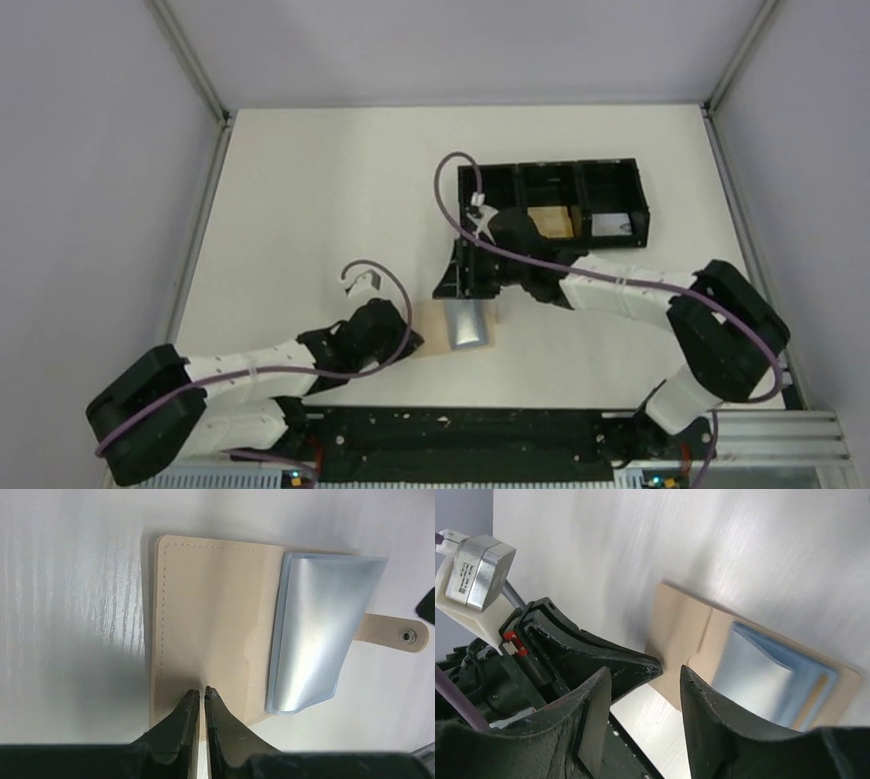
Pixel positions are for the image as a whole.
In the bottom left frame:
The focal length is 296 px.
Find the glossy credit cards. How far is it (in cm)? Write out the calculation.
Pixel: (316, 634)
Edge pixels: (313, 704), (335, 553)
Span in pixels = √((335 − 313)² + (704 − 553)²) = 153 px
Actual span ≈ 9.3 cm
Distance = focal length × actual span ÷ span in pixels = 296 × 9.3 ÷ 153 = 18.0 cm
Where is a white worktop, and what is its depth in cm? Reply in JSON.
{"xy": [43, 588], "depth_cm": 10.1}
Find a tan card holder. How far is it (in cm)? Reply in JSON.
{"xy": [211, 612], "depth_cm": 14.1}
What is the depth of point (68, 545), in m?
0.10
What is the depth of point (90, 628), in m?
0.11
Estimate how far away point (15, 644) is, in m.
0.10
